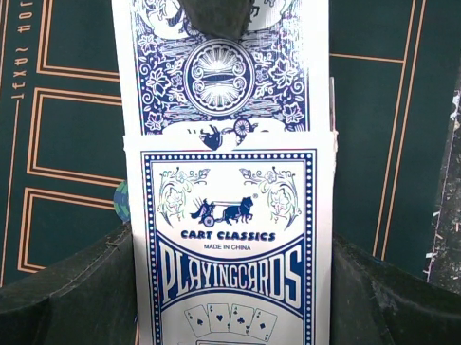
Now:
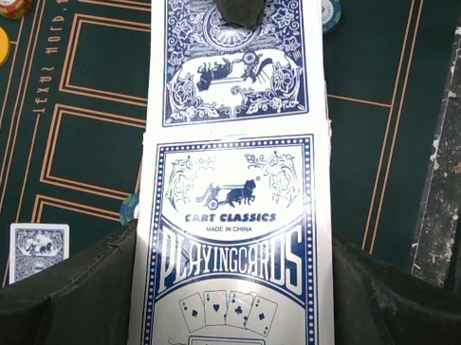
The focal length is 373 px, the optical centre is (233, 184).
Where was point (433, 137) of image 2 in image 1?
[452, 93]
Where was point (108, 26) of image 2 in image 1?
out of view
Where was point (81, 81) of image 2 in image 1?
[59, 61]
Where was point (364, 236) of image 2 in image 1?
[381, 205]
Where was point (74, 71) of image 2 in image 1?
[51, 50]
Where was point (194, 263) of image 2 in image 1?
moved
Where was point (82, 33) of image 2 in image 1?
[56, 6]
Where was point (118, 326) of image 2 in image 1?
on the gripper
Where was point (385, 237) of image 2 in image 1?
[403, 207]
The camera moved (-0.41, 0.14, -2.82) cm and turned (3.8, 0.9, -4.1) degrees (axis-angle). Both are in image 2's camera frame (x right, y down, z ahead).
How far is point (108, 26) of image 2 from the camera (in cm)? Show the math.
Match in image 1: out of view, so can't triangulate
Depth by eye ≈ 36.1 cm
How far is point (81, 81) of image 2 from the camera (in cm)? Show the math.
Match in image 1: (59, 61)
Lens distortion: small
Corrected for the turn = (59, 61) rotated by (-3.8, -0.9, 4.1) degrees = (64, 75)
Shift in x = 64 - 81 = -17 px
Pixels from centre = 64 - 233 = -169 px
Depth = (focal length × move right - pixels from centre × move ahead) / shift = (373 × (-0.41) - (-169) × (-2.82)) / (-17) = (-152.93 - 476.58) / (-17) = -629.51 / (-17) = 37.0 cm
